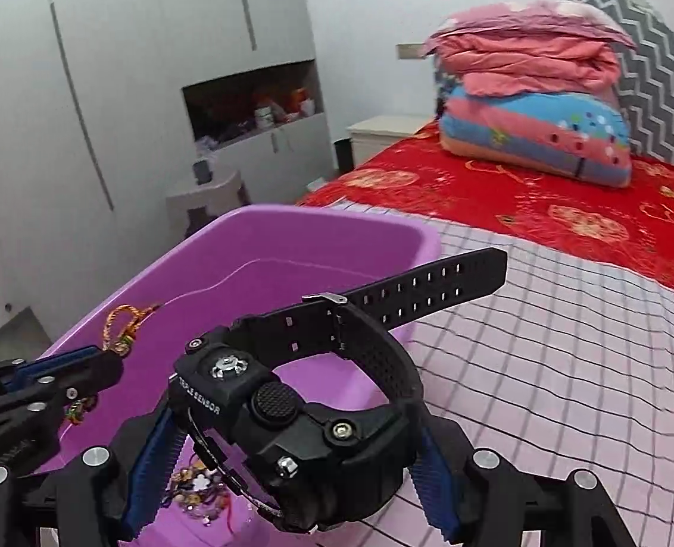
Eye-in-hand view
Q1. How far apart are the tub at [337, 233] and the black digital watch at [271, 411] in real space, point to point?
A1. The distance separating the tub at [337, 233] and the black digital watch at [271, 411] is roughly 30.9 centimeters.

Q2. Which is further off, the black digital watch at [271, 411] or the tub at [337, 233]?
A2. For the black digital watch at [271, 411] versus the tub at [337, 233], the deeper object is the tub.

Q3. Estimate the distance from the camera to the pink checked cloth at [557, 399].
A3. From the viewpoint of this photo, the pink checked cloth at [557, 399] is 36.1 centimeters away.

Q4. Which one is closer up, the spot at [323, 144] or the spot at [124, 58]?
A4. Between the spot at [323, 144] and the spot at [124, 58], the one that comes first in depth is the spot at [124, 58].

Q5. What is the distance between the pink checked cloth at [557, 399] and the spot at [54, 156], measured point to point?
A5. A string stretched from the pink checked cloth at [557, 399] to the spot at [54, 156] would measure 165.1 centimeters.

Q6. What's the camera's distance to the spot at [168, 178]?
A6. The spot at [168, 178] sits 154.1 centimeters from the camera.

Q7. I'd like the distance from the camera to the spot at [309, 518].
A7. Judging by eye, the spot at [309, 518] is 7.7 centimeters from the camera.

